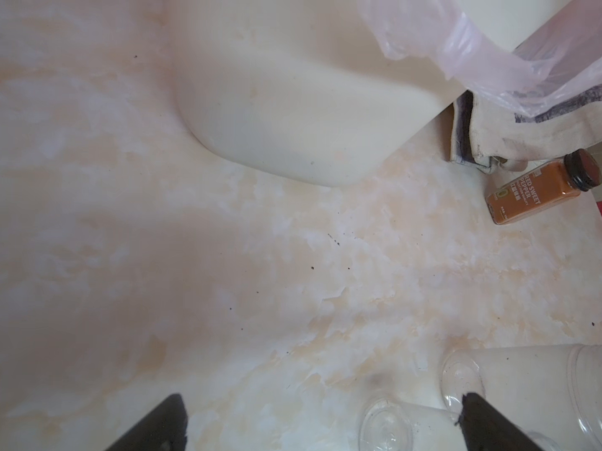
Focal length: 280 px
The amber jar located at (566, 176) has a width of 0.043 meters.
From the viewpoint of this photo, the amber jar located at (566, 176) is 0.303 meters away.
